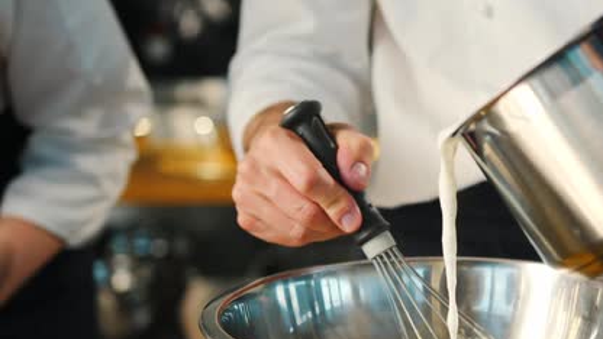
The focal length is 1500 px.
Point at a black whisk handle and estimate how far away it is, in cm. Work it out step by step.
Position in the image: (326, 157)
Opposite edges: (294, 105), (377, 235)
Size in the image = sqrt((377 - 294)^2 + (235 - 105)^2) = 154 px
True size: about 12.2 cm
Depth = focal length * true size / size in the image = 1500 * 12.2 / 154 = 118.8 cm
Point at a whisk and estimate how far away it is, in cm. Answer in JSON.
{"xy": [402, 277], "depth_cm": 124.4}
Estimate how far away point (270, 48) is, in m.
1.55
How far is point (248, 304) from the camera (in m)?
1.19
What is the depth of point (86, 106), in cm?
180.4
